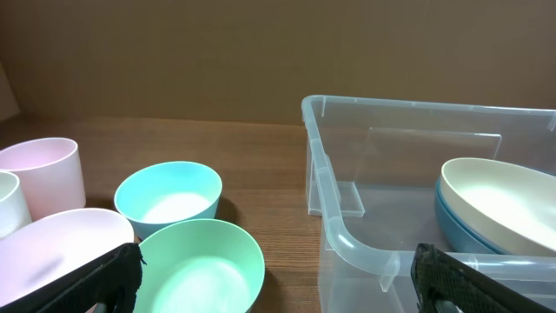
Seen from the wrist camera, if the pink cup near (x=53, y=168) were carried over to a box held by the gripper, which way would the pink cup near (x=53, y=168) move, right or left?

right

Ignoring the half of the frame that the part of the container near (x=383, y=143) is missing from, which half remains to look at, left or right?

right

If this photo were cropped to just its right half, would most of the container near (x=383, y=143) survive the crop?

yes

